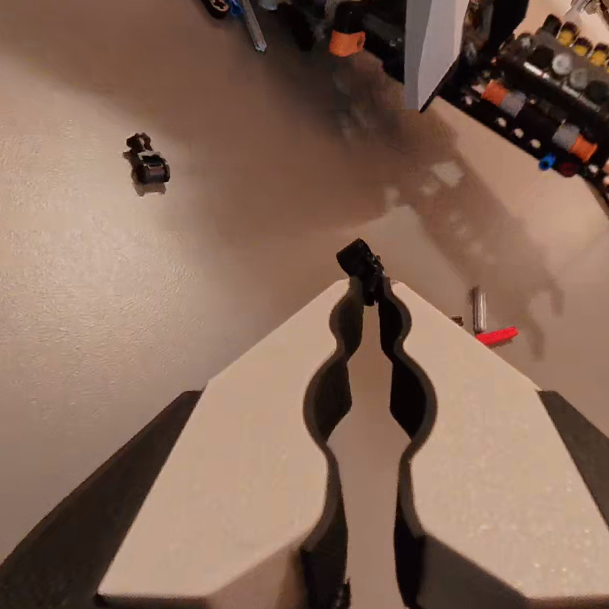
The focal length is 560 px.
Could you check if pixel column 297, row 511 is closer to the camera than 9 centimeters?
yes

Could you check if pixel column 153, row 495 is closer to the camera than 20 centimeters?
yes

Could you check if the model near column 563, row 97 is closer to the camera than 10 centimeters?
no

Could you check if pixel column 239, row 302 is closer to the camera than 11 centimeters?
no

